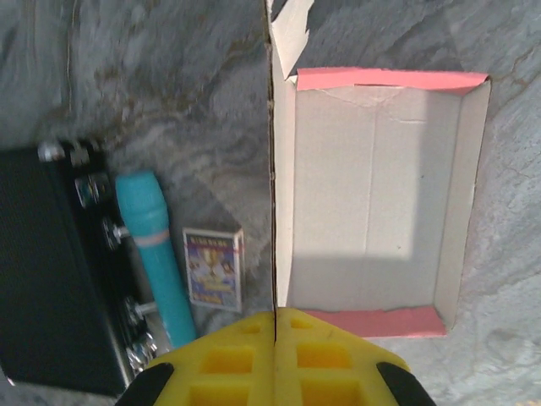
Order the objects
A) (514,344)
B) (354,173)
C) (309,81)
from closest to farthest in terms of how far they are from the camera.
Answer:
(309,81) → (354,173) → (514,344)

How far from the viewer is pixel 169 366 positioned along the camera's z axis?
2.52 inches

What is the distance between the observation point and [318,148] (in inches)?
10.58

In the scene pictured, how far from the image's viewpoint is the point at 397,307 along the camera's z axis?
0.294 meters

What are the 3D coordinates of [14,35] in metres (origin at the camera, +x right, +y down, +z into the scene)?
(-0.274, -0.179, 0.350)

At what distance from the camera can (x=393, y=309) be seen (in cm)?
29.5

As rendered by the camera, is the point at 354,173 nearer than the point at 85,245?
Yes

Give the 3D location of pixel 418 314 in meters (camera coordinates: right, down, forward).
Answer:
(0.130, 0.098, 0.289)

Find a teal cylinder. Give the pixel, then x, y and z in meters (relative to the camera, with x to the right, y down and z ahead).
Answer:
[157,254], at (-0.117, 0.052, 0.337)

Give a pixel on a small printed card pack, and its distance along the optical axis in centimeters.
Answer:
[214,269], 34.0 centimeters

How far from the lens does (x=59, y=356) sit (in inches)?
15.11

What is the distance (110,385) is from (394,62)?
44.1 centimetres

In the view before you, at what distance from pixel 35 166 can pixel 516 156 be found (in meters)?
0.412

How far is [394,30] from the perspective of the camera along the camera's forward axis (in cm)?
24.8

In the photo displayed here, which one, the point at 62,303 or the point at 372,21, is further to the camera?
the point at 62,303

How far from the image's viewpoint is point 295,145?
0.269 meters

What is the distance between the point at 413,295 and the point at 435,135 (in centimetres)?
13.9

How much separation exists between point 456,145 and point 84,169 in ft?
1.117

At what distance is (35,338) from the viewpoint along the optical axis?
387 mm
